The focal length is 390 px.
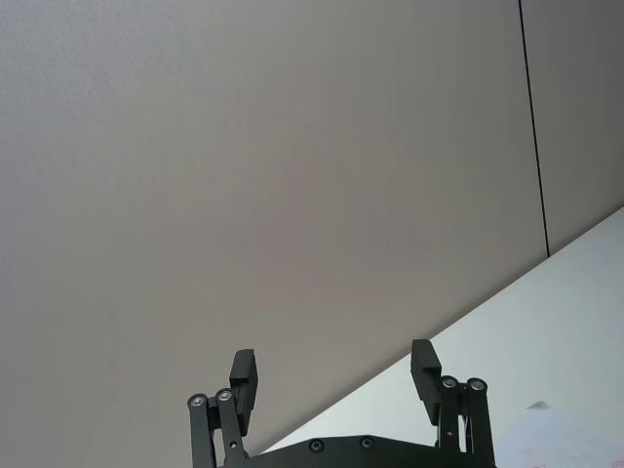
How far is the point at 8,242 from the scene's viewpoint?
262mm

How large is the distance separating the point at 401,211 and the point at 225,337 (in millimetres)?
226

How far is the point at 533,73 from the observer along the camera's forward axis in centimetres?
50.1

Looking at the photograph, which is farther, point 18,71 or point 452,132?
point 452,132

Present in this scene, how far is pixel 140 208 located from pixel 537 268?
0.518m

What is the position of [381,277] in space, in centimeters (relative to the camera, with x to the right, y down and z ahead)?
(7.5, 5.4, 42.4)

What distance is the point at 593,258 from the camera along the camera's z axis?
1.735 feet

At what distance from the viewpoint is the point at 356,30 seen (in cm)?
37.0

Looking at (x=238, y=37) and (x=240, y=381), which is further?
(x=238, y=37)

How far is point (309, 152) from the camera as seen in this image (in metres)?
0.363

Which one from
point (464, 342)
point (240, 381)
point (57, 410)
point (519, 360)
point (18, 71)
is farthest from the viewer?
point (464, 342)

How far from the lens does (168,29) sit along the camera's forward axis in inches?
11.52

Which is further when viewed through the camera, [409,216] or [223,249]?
[409,216]

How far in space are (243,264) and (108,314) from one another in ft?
0.372

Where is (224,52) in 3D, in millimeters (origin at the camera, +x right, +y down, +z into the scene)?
(-73, -145, 314)

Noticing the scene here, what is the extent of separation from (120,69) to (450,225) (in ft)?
1.237

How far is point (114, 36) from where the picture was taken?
27.6 centimetres

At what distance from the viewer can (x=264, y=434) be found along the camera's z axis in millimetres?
376

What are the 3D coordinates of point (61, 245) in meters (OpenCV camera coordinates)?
(-0.183, 0.012, 0.278)

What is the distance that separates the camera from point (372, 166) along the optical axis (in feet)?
1.310

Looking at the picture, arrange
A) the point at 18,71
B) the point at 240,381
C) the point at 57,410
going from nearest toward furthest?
the point at 240,381 → the point at 18,71 → the point at 57,410

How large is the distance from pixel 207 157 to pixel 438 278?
12.05 inches

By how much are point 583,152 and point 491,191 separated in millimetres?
216
